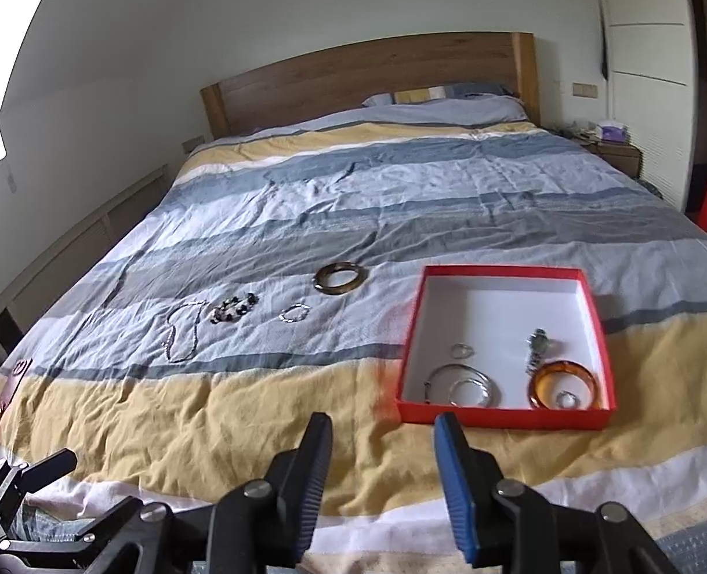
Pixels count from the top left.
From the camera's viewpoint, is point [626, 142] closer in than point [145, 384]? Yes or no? no
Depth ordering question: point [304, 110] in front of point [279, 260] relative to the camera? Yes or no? no
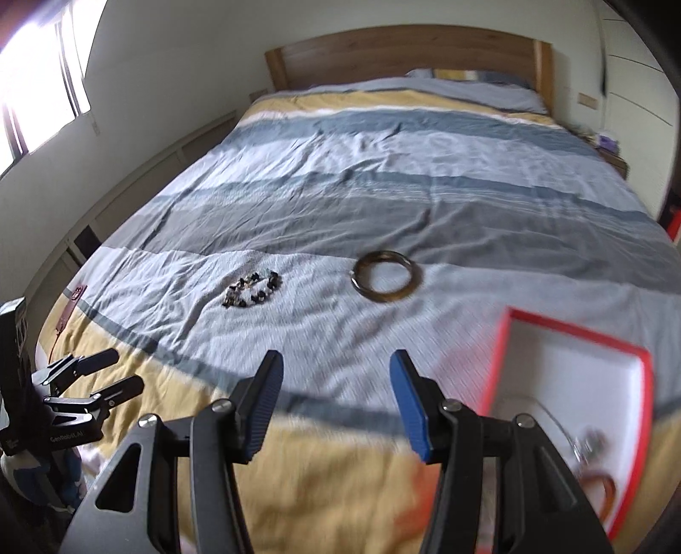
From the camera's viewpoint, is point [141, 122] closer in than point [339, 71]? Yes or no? yes
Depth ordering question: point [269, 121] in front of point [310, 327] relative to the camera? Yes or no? no
